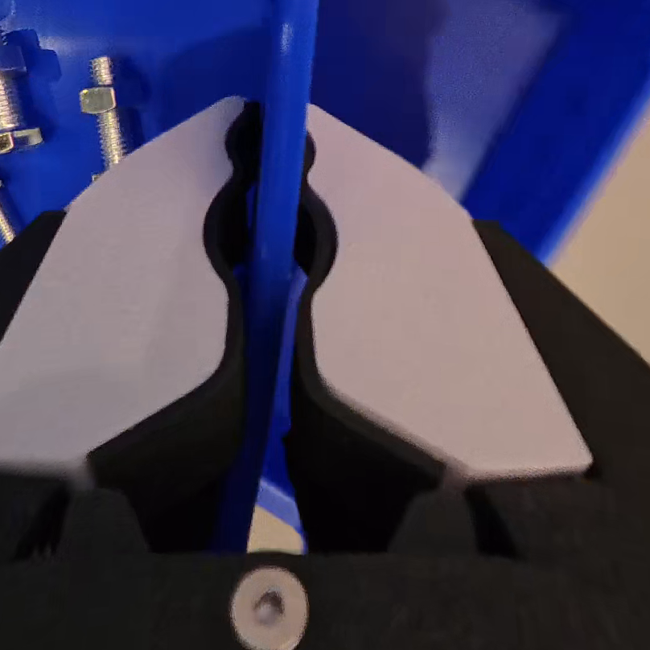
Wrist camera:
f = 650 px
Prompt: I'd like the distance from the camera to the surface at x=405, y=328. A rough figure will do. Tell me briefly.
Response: 3 inches or so.

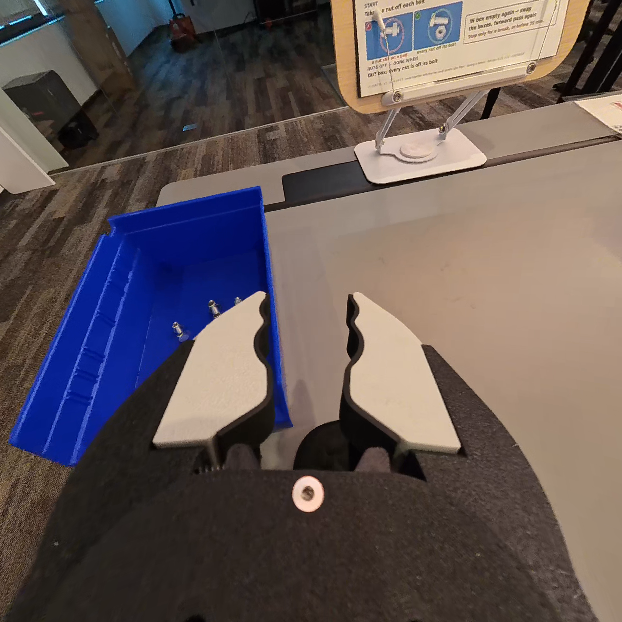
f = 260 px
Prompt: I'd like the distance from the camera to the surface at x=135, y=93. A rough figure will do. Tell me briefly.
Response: 144 inches or so.

